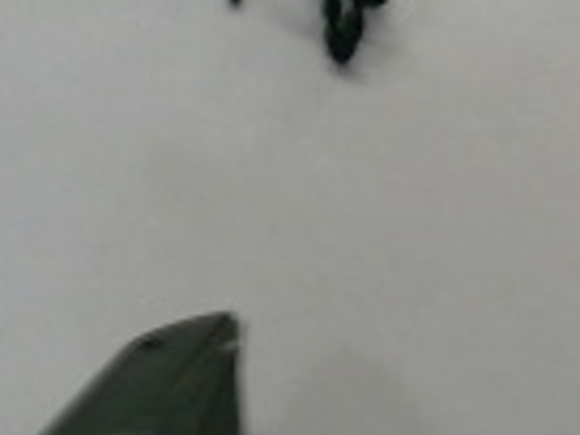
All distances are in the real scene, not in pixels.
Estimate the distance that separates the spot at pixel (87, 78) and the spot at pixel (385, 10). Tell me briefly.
Close to 4.7 cm.
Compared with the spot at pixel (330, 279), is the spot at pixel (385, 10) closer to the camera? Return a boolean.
false
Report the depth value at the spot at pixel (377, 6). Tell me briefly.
15.0 cm.
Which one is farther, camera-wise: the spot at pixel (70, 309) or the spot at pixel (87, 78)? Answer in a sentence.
The spot at pixel (87, 78) lies farther out.
